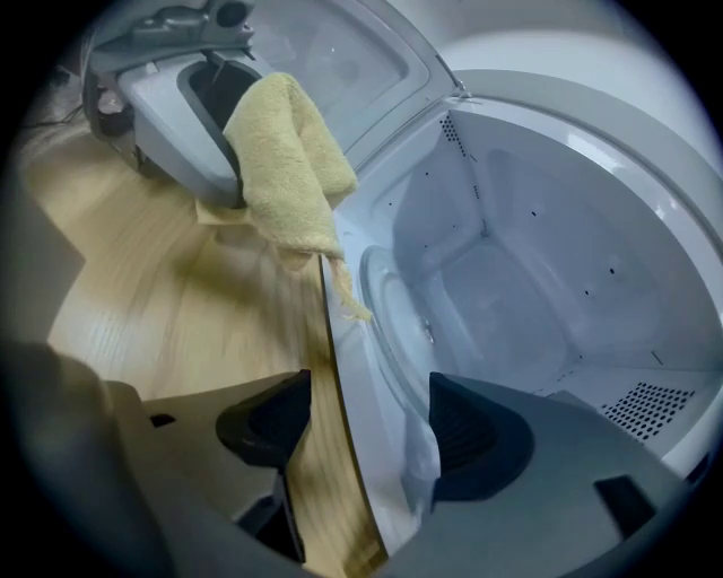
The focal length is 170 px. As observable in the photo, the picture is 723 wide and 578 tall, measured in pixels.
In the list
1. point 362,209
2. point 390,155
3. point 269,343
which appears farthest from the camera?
point 362,209

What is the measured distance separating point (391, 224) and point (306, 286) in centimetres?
16.5

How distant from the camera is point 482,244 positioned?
0.296 meters

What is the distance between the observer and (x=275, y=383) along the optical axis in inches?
2.70

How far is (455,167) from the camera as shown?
0.178m

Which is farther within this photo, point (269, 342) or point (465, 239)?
point (465, 239)

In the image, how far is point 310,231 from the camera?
5.8cm

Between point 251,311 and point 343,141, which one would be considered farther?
point 343,141

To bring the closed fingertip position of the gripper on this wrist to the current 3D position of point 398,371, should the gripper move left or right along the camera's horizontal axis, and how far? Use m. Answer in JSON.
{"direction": "right", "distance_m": 0.033}

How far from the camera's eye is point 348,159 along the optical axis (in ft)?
0.527

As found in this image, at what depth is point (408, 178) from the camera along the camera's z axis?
192 millimetres

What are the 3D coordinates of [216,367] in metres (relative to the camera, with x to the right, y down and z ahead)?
(-0.080, 0.043, 0.071)

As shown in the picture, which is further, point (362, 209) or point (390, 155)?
point (362, 209)

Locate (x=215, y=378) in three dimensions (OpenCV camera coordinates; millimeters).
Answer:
(-79, 48, 68)

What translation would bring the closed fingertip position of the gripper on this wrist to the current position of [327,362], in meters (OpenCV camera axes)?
(-0.022, 0.006, 0.023)

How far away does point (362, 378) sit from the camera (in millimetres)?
96

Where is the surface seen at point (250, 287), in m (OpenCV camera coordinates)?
(-0.085, -0.001, 0.114)

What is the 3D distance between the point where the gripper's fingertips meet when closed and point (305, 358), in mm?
38

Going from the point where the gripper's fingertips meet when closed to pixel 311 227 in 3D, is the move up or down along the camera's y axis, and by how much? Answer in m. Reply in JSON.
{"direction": "up", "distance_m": 0.075}

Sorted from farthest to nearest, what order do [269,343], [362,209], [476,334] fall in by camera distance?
[476,334]
[362,209]
[269,343]

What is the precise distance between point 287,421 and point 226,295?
8.8 centimetres

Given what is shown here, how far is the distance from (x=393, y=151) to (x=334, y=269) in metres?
0.168

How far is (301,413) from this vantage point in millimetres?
74

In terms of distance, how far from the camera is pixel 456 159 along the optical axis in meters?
0.167

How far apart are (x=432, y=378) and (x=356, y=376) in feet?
0.149

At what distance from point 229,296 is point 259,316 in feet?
0.081

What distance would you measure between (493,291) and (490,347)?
4.03 inches
